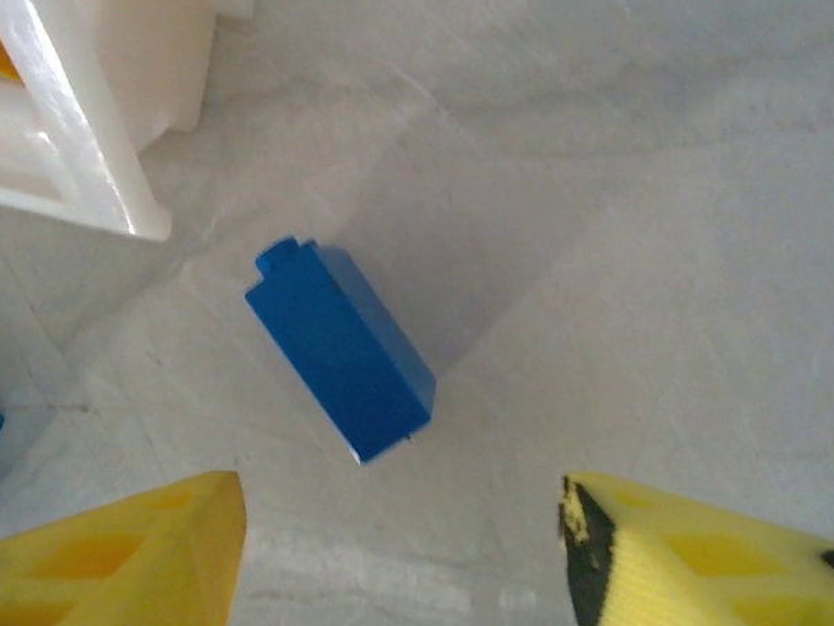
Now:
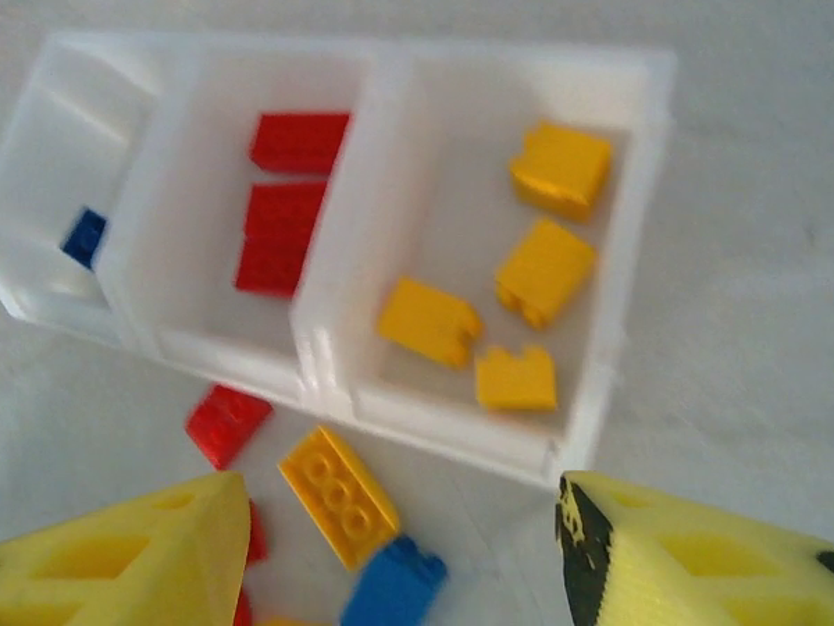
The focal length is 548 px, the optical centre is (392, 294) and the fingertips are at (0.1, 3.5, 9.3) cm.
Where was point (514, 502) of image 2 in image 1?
[107, 281]
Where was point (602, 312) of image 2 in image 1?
out of view
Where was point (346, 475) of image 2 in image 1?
out of view
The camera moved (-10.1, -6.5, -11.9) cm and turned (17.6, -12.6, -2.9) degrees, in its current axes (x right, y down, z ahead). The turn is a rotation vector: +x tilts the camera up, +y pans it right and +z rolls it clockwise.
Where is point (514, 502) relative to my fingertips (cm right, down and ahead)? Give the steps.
In image 1: (107, 281)
Lens distortion: small
Without the rotation = (107, 281) rotated by (-17.6, 12.6, 2.9) degrees = (237, 437)
Shift in x = 237 - 514 = -277 px
Pixels from centre = 237 - 392 = -155 px
Depth = (focal length · move right - pixels from centre · move ahead) / shift = (548 · (-10.1) - (-155) · (-11.9)) / (-277) = (-5534.8 - 1844.5) / (-277) = -7379.3 / (-277) = 26.6 cm
Right of the camera = (x - centre x) · depth / focal length = (514 - 392) · 26.6 / 548 = 5.9 cm
Down from the camera = (y - centre y) · depth / focal length = (502 - 294) · 26.6 / 548 = 10.1 cm
From the fingertips = (right, down, depth) - fingertips = (5.9, 10.1, 26.6) - (0.1, 3.5, 9.3) = (5.8, 6.6, 17.3) cm
Is that point where the fingertips would close? no
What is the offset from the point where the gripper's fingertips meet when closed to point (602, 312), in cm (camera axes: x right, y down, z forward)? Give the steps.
In image 1: out of view, so can't triangulate
Estimated depth ≈ 19.9 cm
Right of the camera = (x - centre x) · depth / focal length = (602 - 392) · 19.9 / 548 = 7.6 cm
Down from the camera = (y - centre y) · depth / focal length = (312 - 294) · 19.9 / 548 = 0.7 cm
From the fingertips = (right, down, depth) - fingertips = (7.6, 0.7, 19.9) - (0.1, 3.5, 9.3) = (7.5, -2.8, 10.6) cm
Is that point where the fingertips would close? no
